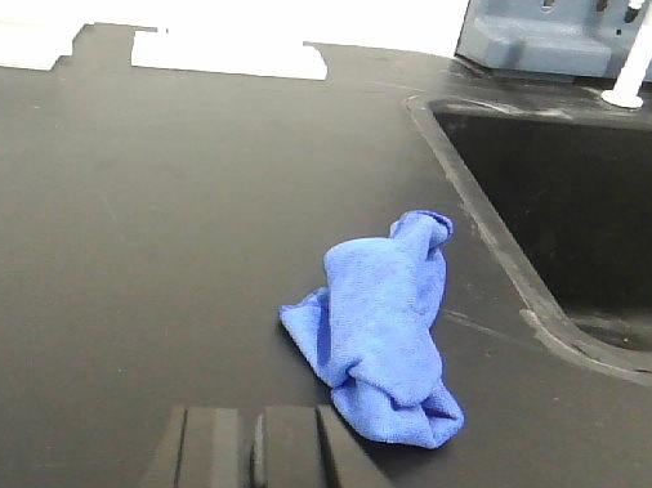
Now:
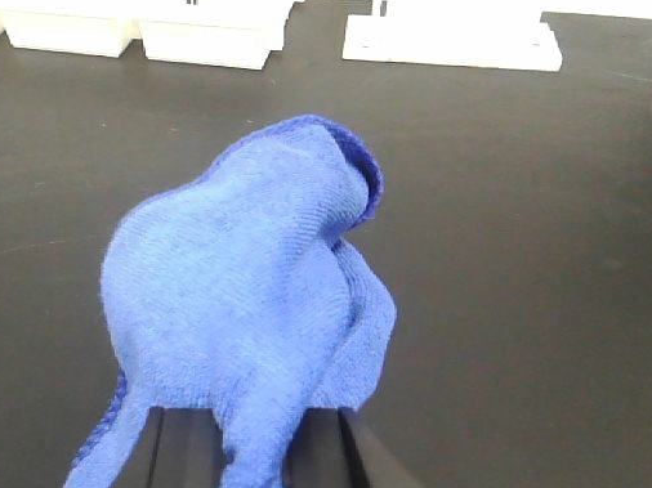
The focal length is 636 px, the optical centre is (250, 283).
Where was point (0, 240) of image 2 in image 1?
out of view
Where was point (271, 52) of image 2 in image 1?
[60, 57]
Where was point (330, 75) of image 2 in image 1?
[120, 77]
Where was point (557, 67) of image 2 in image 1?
[323, 77]
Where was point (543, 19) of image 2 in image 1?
[307, 44]
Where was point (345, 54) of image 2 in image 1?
[134, 62]
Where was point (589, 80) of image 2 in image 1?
[351, 86]
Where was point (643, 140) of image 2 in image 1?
[398, 124]
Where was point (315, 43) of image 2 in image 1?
[105, 54]
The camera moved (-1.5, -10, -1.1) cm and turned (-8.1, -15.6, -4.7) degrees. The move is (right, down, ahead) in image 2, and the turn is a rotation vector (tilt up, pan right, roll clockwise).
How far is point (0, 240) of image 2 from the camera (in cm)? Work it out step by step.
In image 1: out of view, so can't triangulate
Depth by eye ≈ 47.8 cm
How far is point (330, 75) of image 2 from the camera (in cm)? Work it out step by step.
In image 1: (120, 77)
Lens distortion: small
Corrected for the turn = (120, 77) rotated by (8.1, 15.6, 4.7) degrees = (315, -28)
Shift in y = -28 − 75 = -103 px
Pixels from centre = -28 − 283 = -311 px
Depth = (focal length × move down − pixels from centre × move ahead) / shift = (636 × (-10) − (-311) × (-1.1)) / (-103) = (-6360 − 342.1) / (-103) = -6702.1 / (-103) = 65.1 cm
